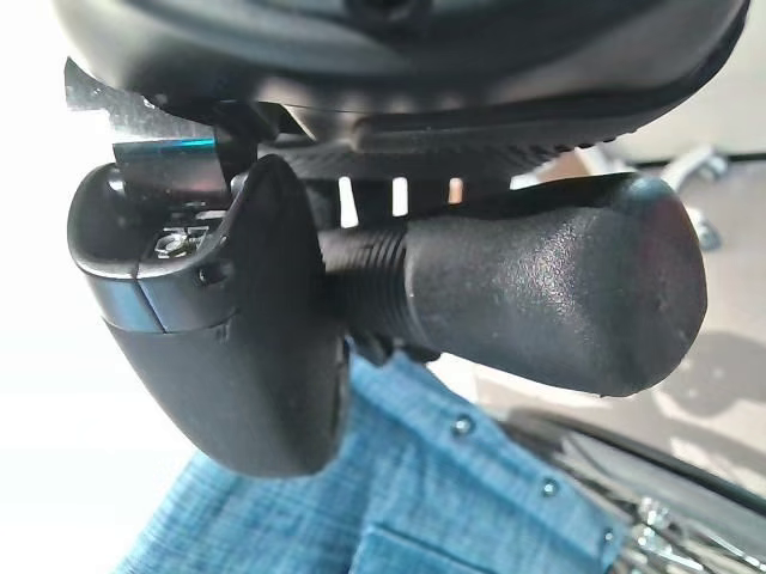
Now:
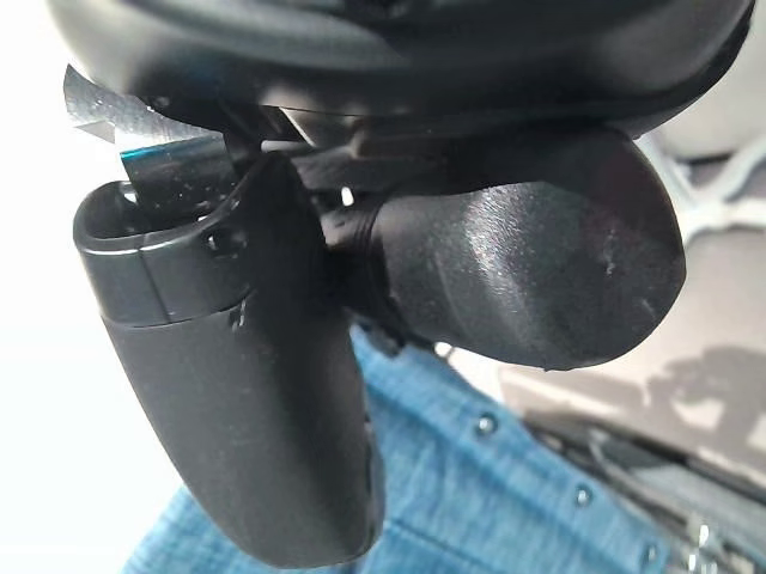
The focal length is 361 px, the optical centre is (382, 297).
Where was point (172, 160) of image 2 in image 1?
moved
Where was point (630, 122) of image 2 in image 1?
on the gripper
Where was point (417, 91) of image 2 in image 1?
on the gripper
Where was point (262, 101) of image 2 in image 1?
on the gripper
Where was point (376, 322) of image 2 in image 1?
on the gripper
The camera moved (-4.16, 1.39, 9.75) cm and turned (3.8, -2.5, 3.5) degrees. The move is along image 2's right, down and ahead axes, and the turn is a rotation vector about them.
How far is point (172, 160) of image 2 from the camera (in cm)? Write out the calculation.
Same point in image 1: it moved, so can't triangulate
Depth ~ 5.8 cm
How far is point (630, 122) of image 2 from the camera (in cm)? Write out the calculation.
Same point in image 1: it moves with the camera, so can't triangulate
Depth ~ 6.1 cm
